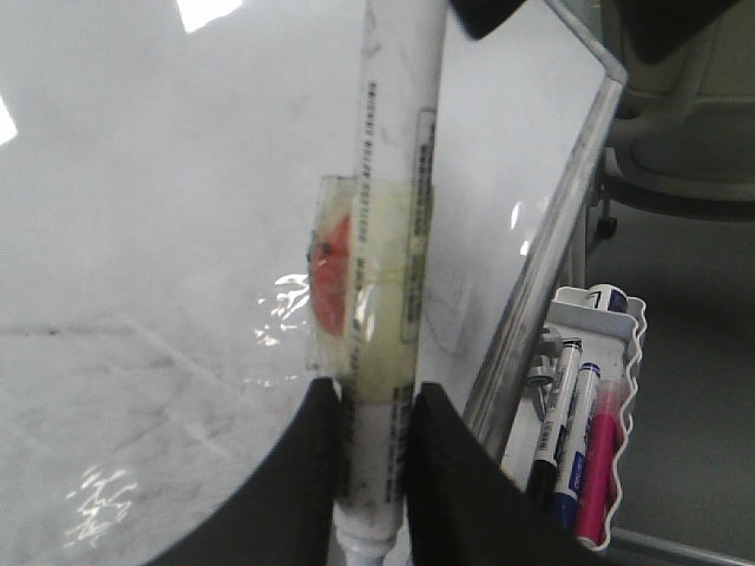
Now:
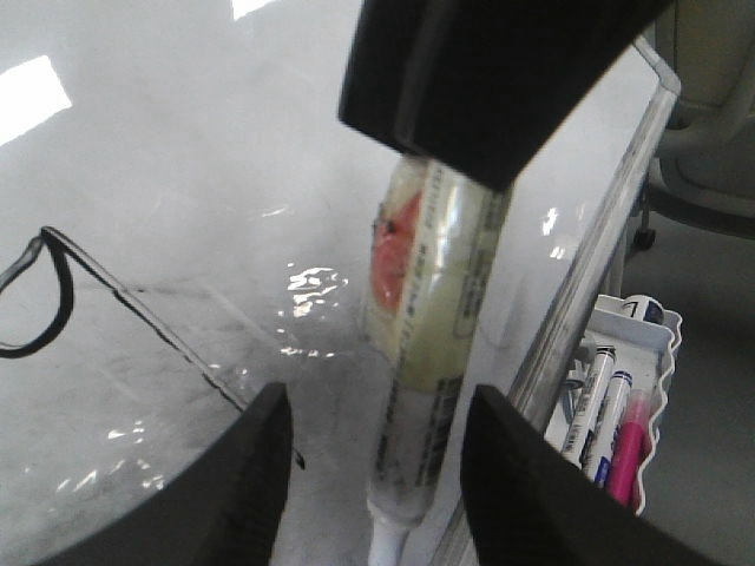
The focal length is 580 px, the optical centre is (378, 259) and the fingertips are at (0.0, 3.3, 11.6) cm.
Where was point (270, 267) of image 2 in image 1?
[200, 292]
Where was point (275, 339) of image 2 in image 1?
[209, 371]
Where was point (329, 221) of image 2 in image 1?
[265, 238]
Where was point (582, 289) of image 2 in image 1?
[537, 286]
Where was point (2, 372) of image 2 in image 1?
out of view
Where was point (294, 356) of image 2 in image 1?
[231, 388]
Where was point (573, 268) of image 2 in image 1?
[528, 264]
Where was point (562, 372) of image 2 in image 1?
[522, 371]
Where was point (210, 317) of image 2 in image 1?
[134, 355]
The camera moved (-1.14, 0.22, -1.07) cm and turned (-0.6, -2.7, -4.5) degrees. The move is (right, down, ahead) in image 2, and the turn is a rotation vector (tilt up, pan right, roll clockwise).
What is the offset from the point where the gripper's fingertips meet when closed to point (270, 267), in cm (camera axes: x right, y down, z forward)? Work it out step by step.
Match in image 1: (200, 292)
Lens distortion: small
With the camera's turn undone = (200, 292) rotated by (0.6, 2.7, 4.5) degrees = (228, 273)
Parallax in x = 228 - 270 = -42 px
Pixels from centre = 228 - 378 = -150 px
Depth = (focal length × move right - pixels from centre × move ahead) / parallax = (580 × (-1.14) - (-150) × (-1.07)) / (-42) = (-661.2 - 160.5) / (-42) = -821.7 / (-42) = 19.6 cm
Right of the camera = (x - centre x) × depth / focal length = (270 - 378) × 19.6 / 580 = -3.6 cm
Down from the camera = (y - centre y) × depth / focal length = (267 - 259) × 19.6 / 580 = 0.3 cm
Offset = (right, down, depth) - fingertips = (-3.6, 0.3, 19.6) - (0.0, 3.3, 11.6) = (-3.6, -3.0, 8.0) cm
Between the fingers? no
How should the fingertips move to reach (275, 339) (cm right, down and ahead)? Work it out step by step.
Match in image 1: (209, 371)
Lens distortion: small
With the camera's turn undone = (209, 371) rotated by (0.6, 2.7, 4.5) degrees = (231, 351)
Parallax in x = 231 - 275 = -44 px
Pixels from centre = 231 - 378 = -147 px
Depth = (focal length × move right - pixels from centre × move ahead) / parallax = (580 × (-1.14) - (-147) × (-1.07)) / (-44) = (-661.2 - 157.29) / (-44) = -818.49 / (-44) = 18.6 cm
Right of the camera = (x - centre x) × depth / focal length = (275 - 378) × 18.6 / 580 = -3.3 cm
Down from the camera = (y - centre y) × depth / focal length = (339 - 259) × 18.6 / 580 = 2.6 cm
Offset = (right, down, depth) - fingertips = (-3.3, 2.6, 18.6) - (0.0, 3.3, 11.6) = (-3.3, -0.7, 7.0) cm
Between the fingers? no
